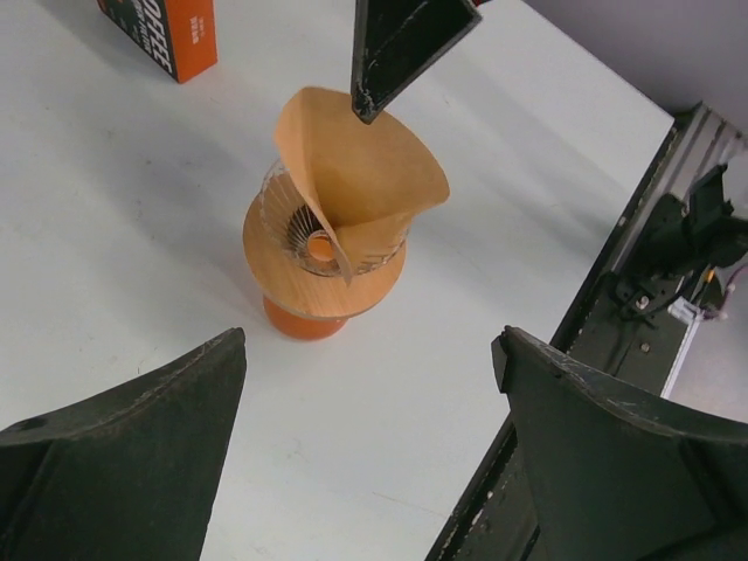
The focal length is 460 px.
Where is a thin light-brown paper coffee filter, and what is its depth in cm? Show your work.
Pixel: (362, 175)
Opposite edges: (308, 88), (403, 231)
Apparent span = √((403 - 308)² + (231 - 88)²) = 172 px
Physical span ≈ 10.5 cm
Distance = focal length · physical span / apparent span = 460 · 10.5 / 172 = 28.1 cm
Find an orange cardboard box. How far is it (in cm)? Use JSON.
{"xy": [175, 29], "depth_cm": 44.5}
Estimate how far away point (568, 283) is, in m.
0.549
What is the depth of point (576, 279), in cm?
55.4
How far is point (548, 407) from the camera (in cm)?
10.9
